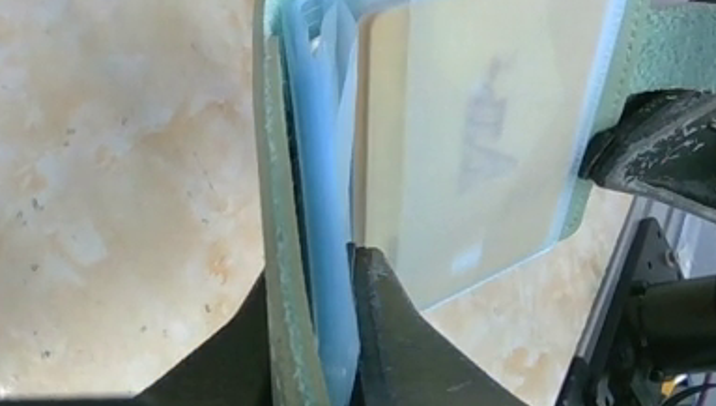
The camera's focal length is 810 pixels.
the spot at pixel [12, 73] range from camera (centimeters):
24.8
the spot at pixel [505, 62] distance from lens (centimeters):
15.2
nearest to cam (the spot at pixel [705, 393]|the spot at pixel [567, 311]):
spot at pixel [567, 311]
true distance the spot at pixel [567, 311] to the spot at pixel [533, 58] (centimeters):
37.8
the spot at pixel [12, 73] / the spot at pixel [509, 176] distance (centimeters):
16.2
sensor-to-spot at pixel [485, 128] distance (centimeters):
16.2
